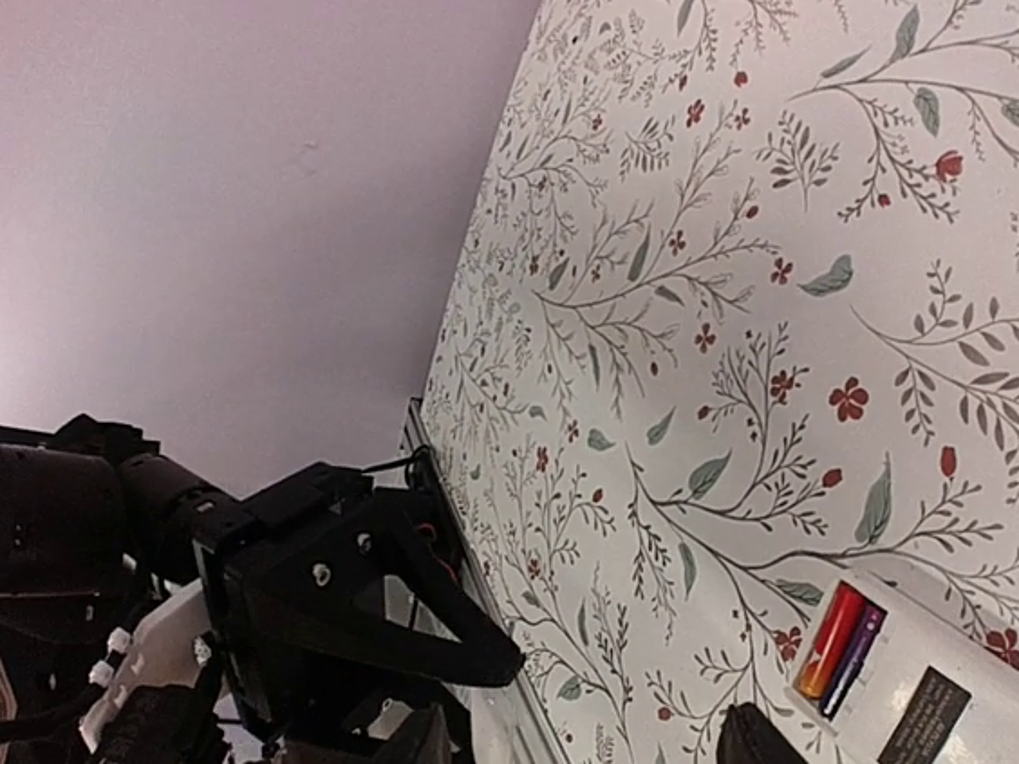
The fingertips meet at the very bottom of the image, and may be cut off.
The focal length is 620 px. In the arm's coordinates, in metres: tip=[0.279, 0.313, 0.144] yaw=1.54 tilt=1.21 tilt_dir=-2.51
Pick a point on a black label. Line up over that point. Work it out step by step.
Black label: at (938, 703)
Spot straight below the gripper: (925, 675)
Offset right in the picture ~ 0.003 m
Offset up in the picture ~ -0.009 m
Picture right, in the arm's axes = (cos(yaw), sin(yaw)) = (cos(1.54), sin(1.54)) = (0.031, 1.000)
Picture up, in the arm's axes = (-sin(yaw), cos(yaw)) = (-1.000, 0.031)
Move = offset right * picture right + offset up * picture up = 0.003 * (0.031, 1.000) + (-0.009) * (-1.000, 0.031) = (0.009, 0.003) m
Target = tip + move = (0.279, 0.313) + (0.009, 0.003) = (0.288, 0.316) m
Length of the move = sqrt(0.009**2 + 0.003**2) = 0.009 m
Lined up to begin with (within 0.02 m)? 0.009 < 0.02, so yes
